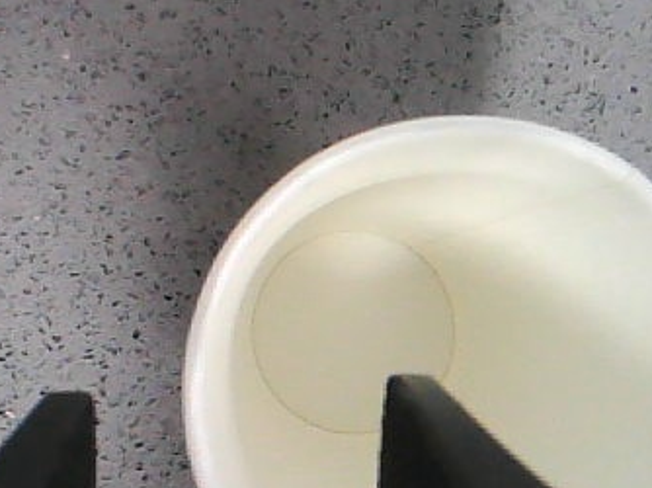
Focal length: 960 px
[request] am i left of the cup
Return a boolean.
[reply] True
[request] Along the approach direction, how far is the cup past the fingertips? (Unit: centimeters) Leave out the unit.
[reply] 9.3
